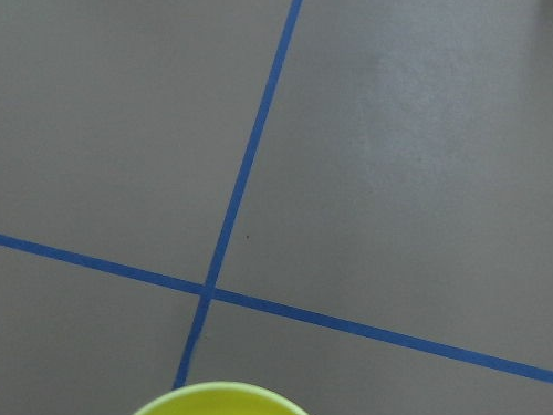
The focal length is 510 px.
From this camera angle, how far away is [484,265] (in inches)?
17.24

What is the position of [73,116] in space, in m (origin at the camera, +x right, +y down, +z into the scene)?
(-0.198, -0.089, 0.515)

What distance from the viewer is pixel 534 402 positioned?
40.5 cm

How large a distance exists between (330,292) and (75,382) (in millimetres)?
234

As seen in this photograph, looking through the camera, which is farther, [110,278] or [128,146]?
[128,146]

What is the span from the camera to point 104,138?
50.6 centimetres

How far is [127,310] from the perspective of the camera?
0.46 m

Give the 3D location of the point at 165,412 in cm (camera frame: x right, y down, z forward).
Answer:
(-4.0, 7.4, 18.5)

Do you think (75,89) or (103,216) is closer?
(103,216)

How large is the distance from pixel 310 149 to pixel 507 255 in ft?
0.66

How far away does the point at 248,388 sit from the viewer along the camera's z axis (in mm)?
180

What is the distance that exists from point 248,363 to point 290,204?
0.479 feet

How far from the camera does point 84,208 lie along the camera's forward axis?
0.49 metres

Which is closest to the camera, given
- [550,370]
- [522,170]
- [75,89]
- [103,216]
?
[550,370]

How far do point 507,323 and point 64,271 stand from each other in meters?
0.40

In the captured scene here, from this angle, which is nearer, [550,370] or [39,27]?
[550,370]

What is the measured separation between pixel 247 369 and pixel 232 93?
0.852ft

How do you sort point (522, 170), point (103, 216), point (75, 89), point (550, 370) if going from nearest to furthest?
point (550, 370)
point (522, 170)
point (103, 216)
point (75, 89)

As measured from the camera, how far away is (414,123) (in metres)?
0.48

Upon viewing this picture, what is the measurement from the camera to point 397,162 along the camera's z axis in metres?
0.47

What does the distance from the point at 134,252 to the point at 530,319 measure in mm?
354

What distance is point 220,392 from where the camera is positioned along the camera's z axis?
18.4 cm

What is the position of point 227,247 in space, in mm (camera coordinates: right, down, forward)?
(-45, 36, 466)
